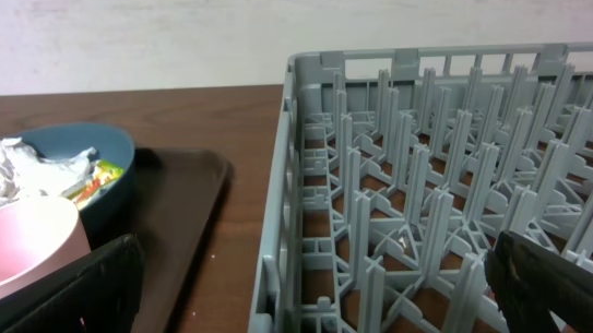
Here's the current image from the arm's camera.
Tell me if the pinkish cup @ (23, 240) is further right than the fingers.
nope

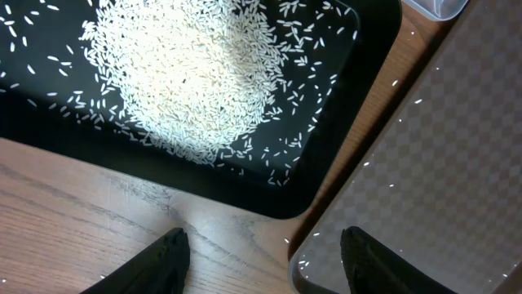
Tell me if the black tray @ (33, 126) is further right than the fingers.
nope

